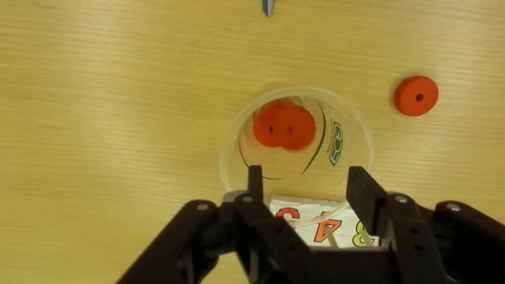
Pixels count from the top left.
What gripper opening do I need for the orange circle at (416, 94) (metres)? 0.038 metres
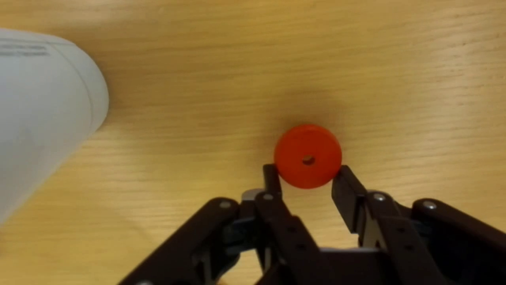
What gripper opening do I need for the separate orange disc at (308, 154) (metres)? 0.036 metres
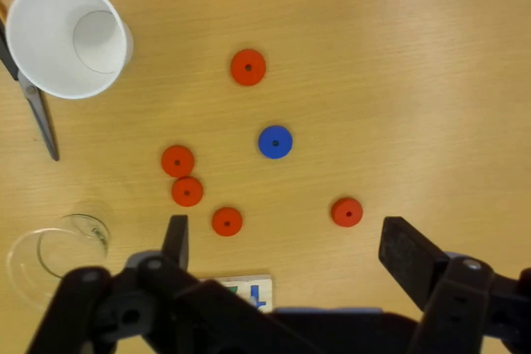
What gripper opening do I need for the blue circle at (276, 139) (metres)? 0.038 metres
